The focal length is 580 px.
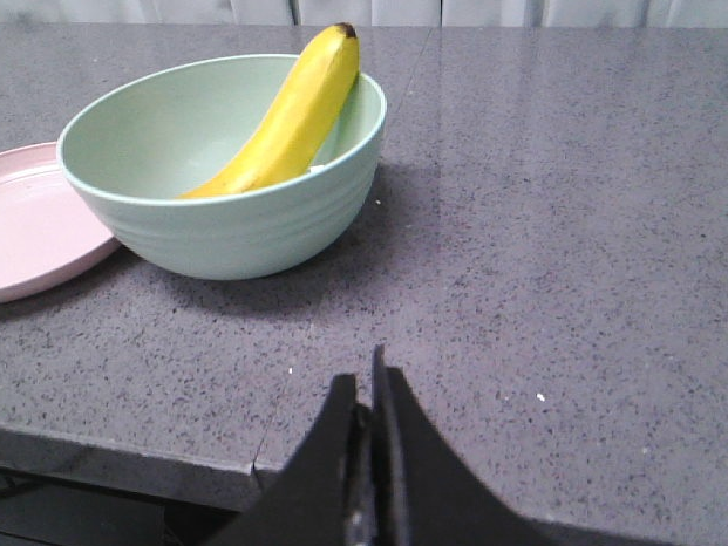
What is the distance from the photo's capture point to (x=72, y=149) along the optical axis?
0.344 metres

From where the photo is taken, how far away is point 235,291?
1.220ft

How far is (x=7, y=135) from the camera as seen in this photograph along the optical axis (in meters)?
0.575

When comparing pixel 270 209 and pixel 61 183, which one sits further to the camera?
pixel 61 183

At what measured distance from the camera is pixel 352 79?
15.08 inches

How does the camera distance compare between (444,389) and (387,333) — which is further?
(387,333)

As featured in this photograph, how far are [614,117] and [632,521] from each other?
0.381 meters

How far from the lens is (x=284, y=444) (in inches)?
11.20

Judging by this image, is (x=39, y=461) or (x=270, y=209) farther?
(x=39, y=461)

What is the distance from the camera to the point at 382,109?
0.339 meters

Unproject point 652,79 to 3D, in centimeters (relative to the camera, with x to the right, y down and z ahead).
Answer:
(28.4, -19.1, 57.2)

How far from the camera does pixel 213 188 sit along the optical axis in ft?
1.262

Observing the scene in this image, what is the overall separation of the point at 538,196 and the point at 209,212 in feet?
0.842

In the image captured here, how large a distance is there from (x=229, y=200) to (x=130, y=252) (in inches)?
6.65

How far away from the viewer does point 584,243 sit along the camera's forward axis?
0.387m

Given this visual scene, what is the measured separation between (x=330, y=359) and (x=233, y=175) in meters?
0.148

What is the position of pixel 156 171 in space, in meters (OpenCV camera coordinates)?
(-0.150, -0.073, 0.415)

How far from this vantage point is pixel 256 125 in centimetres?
44.3

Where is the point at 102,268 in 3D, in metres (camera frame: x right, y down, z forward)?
(-0.180, -0.003, 0.399)

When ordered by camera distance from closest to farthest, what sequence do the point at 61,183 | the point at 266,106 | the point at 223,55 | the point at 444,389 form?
the point at 444,389
the point at 266,106
the point at 61,183
the point at 223,55

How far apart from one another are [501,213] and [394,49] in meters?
0.353

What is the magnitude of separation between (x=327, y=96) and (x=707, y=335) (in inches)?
10.43

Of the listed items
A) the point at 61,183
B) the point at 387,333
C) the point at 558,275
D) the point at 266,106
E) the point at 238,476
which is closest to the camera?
the point at 238,476
